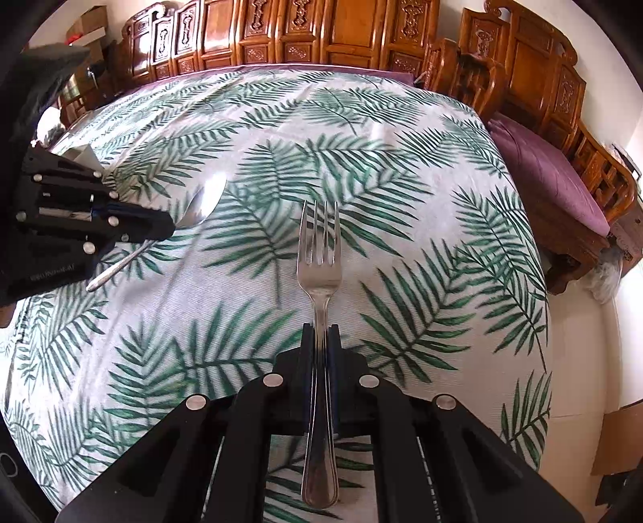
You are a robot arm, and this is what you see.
<question>between the surface at (476, 212) and the surface at (314, 247) which is further from camera</question>
<answer>The surface at (476, 212)</answer>
<question>what is distance of the surface at (283, 99) to the camera</question>
<answer>~11.8 inches</answer>
<question>Which is at a greater distance from the camera, the surface at (198, 212) or the surface at (480, 409)?</question>
<answer>The surface at (198, 212)</answer>
<question>Could you work out the distance between the surface at (531, 267) and the surface at (314, 247)?</question>
<answer>~7.7 inches</answer>
<question>What is the distance between the camera and the surface at (531, 267)?</question>
<answer>~6.4 inches</answer>
